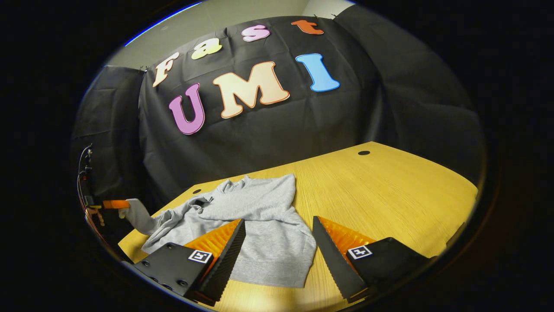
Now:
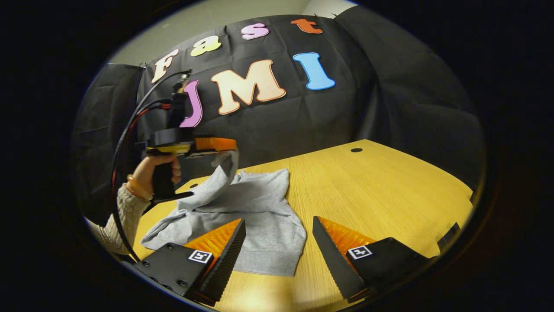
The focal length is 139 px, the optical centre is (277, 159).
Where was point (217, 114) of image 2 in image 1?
[219, 118]
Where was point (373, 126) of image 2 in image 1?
[379, 127]
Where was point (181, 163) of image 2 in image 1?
[184, 168]
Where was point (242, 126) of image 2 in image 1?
[246, 130]
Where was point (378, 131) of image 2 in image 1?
[384, 132]
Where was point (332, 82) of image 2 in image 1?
[337, 83]
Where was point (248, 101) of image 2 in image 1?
[251, 104]
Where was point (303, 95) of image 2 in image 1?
[307, 97]
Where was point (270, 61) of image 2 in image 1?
[272, 63]
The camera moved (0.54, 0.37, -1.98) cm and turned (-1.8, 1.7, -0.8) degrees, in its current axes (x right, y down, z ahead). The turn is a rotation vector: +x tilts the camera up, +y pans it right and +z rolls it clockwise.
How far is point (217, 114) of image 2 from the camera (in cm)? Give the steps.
In image 1: (219, 118)
Lens distortion: too large to triangulate
Estimated depth ≈ 68.1 cm
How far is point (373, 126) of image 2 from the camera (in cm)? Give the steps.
In image 1: (379, 127)
Lens distortion: too large to triangulate
Estimated depth ≈ 66.9 cm
